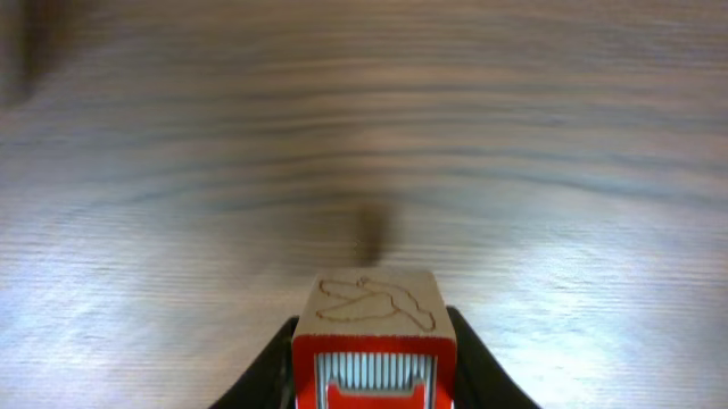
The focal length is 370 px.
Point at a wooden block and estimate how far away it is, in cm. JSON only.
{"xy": [375, 342], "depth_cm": 6.7}
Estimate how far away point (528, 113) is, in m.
0.100
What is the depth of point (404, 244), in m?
0.113
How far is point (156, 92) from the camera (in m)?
0.094
